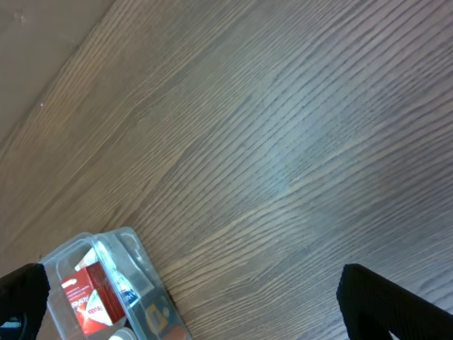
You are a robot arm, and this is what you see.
gripper pushed 9cm where it points... still short of the container at 152,315? Answer: yes
is the gripper right of the container at 152,315 Answer: yes
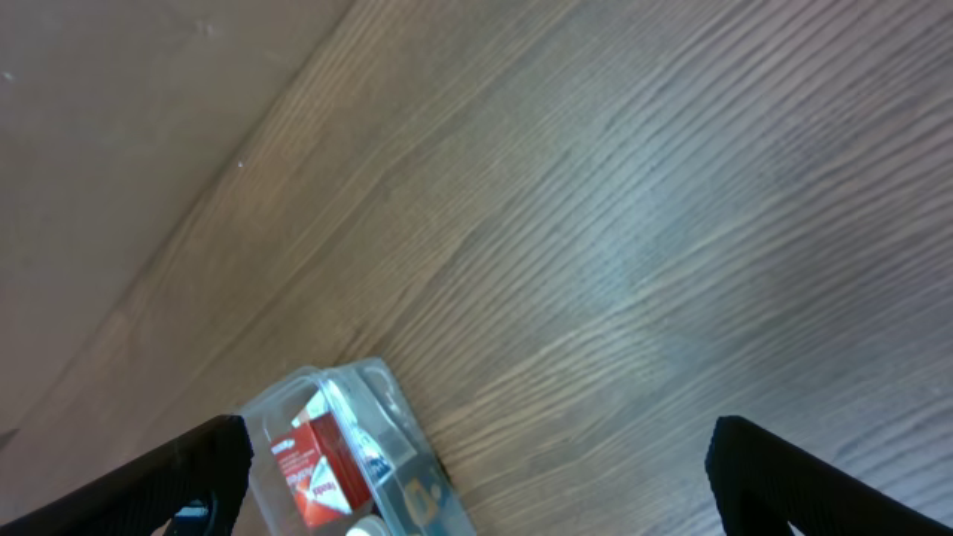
gripper pushed 10cm where it points... still short of the container at 381,460? Answer: yes
is the gripper right of the container at 381,460 Answer: yes
